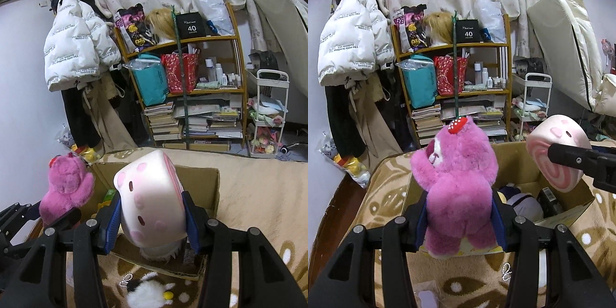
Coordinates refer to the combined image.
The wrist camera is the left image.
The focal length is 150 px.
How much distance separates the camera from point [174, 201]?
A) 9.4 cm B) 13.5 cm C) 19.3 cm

A

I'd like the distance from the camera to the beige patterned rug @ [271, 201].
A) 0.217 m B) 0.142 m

A

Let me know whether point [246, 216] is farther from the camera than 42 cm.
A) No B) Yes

A

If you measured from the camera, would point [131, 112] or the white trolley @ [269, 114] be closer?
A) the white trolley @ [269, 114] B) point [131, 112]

A

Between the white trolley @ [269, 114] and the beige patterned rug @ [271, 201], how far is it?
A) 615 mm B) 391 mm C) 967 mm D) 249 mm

A

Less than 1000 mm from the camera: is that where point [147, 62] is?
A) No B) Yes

B

